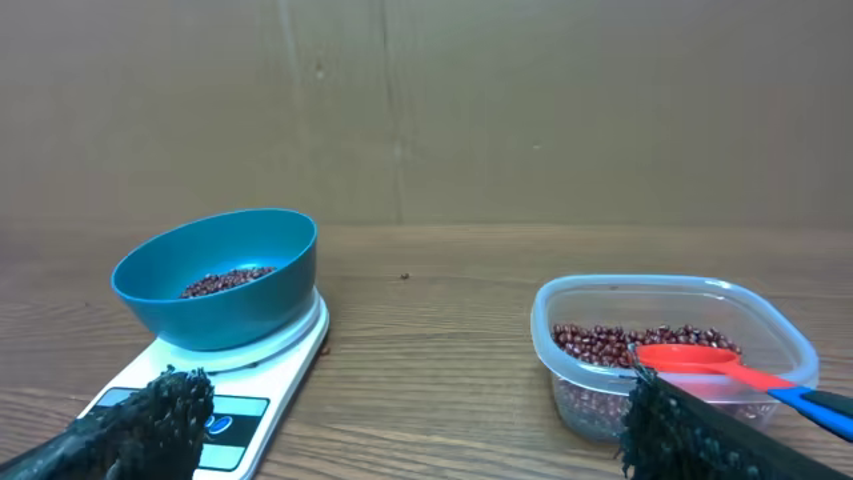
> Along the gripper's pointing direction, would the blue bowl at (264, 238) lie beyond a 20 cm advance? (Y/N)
Y.
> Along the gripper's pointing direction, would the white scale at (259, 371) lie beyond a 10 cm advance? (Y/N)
Y.
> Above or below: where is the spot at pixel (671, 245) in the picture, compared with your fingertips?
Above.
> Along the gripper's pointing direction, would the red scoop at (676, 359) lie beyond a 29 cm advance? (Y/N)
N.
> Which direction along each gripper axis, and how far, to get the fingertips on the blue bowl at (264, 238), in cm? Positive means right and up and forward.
-16.8, -11.6, 33.7
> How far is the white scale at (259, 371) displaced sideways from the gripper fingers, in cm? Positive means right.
-13.2
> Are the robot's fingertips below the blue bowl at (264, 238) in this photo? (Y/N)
Y.
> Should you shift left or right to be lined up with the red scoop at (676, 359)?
right
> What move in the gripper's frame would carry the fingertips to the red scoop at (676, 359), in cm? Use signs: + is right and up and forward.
15.5, -10.6, 13.8
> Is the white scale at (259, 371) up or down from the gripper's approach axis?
down
